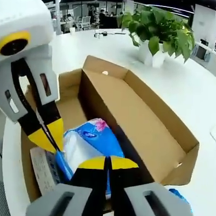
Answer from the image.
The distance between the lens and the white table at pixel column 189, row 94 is 0.37m.
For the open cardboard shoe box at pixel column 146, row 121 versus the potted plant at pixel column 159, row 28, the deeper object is the potted plant.
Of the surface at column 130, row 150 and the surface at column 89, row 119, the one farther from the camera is the surface at column 89, row 119.
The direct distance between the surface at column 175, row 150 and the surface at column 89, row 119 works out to 0.21m.
